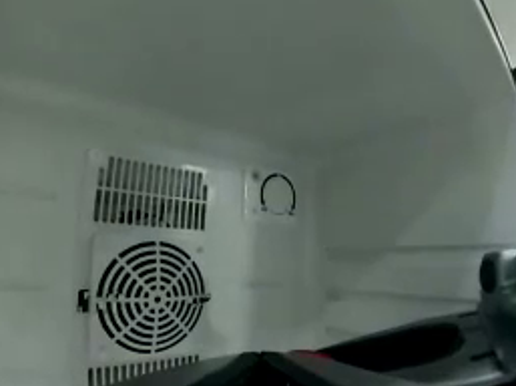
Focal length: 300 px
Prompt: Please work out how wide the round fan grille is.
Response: Something like 8.1 cm.

